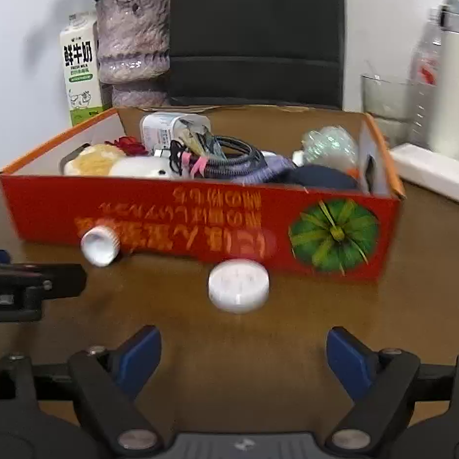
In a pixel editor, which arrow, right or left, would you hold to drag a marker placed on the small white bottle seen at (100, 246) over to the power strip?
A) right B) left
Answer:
A
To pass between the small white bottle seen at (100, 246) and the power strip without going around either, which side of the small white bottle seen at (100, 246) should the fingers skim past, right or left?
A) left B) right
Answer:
B
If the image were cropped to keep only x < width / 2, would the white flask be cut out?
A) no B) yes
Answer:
B
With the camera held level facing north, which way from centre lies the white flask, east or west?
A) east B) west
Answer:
A
